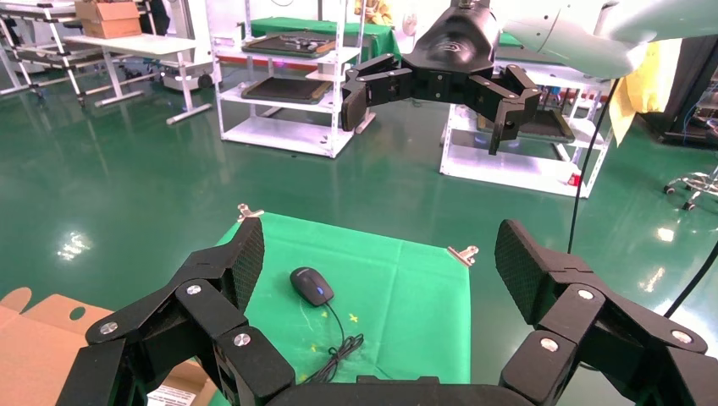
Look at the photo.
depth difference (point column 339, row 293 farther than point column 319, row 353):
128mm
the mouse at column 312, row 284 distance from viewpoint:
763mm
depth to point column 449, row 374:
649mm
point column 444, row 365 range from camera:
660mm
